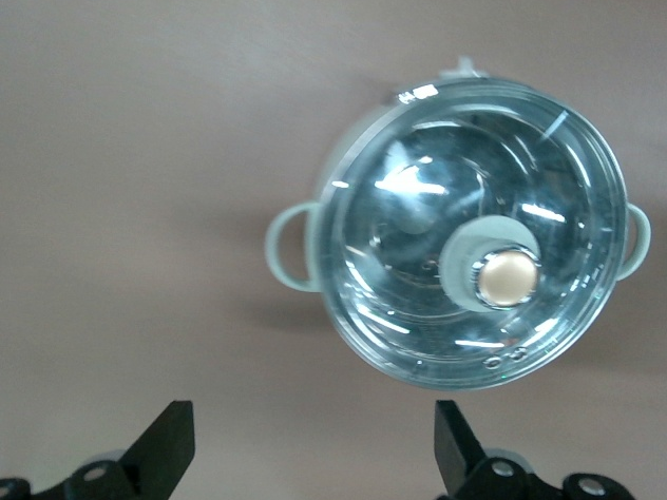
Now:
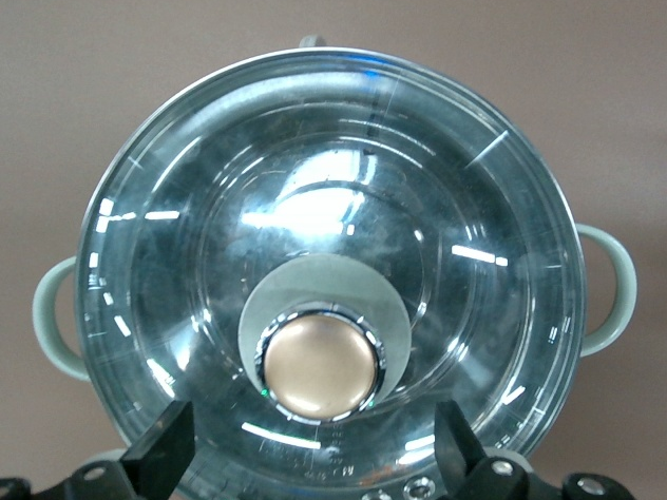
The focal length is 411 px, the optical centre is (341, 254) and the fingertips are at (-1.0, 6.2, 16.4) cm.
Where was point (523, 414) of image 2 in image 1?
[585, 300]
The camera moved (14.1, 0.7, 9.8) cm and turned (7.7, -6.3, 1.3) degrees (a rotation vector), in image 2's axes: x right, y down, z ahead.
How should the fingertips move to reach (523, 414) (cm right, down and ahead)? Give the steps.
In image 1: (585, 300)
Lens distortion: small
With the camera's turn undone = (585, 300) rotated by (-7.7, 6.3, -1.3) degrees = (660, 356)
Disparity in x = 660 − 523 = 137 px
Pixels from centre = 660 − 341 = 319 px
Depth = (focal length × move right − pixels from centre × move ahead) / disparity = (411 × 14.1 − 319 × 9.8) / 137 = (5795.1 − 3126.2) / 137 = 2668.9 / 137 = 19.5 cm
Right of the camera ≈ 8.8 cm
Down from the camera ≈ 7.7 cm
Offset = (right, down, depth) − fingertips = (8.8, 7.7, 19.5) − (-1.0, 6.2, 16.4) = (9.8, 1.5, 3.1) cm
Between the fingers? no
